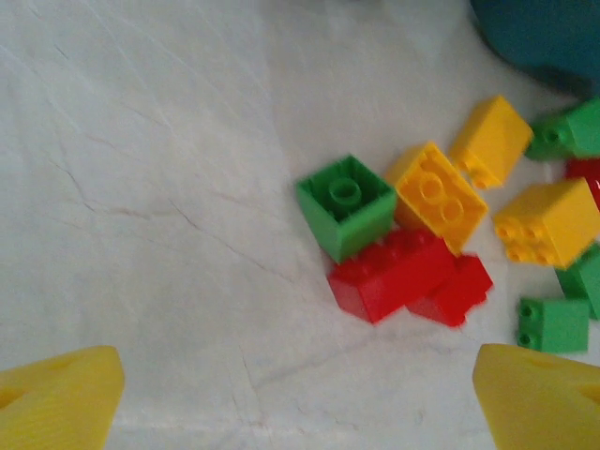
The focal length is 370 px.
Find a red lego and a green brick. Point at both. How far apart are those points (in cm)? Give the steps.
Red lego: pixel (395, 272), depth ≈ 15.6 cm
Green brick: pixel (347, 203), depth ≈ 15.7 cm
Difference in the image plane ≈ 3.5 cm
Depth difference = 15.7 - 15.6 = 0.1 cm
Straight-line distance = sqrt(difference in the image plane^2 + depth difference^2) = sqrt(3.5^2 + 0.1^2) = 3.5 cm
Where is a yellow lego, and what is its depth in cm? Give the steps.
Location: (436, 199)
Edge pixels: (396, 160), (466, 241)
Size in pixels = sqrt((466 - 396)^2 + (241 - 160)^2) = 107 px
Actual size ≈ 5.2 cm
Depth = focal length * actual size / size in pixels = 370 * 5.2 / 107 = 18.0 cm
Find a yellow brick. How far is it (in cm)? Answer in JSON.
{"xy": [550, 222], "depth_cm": 18.5}
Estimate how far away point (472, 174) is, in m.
0.20
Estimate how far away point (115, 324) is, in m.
0.15
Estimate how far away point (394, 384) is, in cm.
19.2
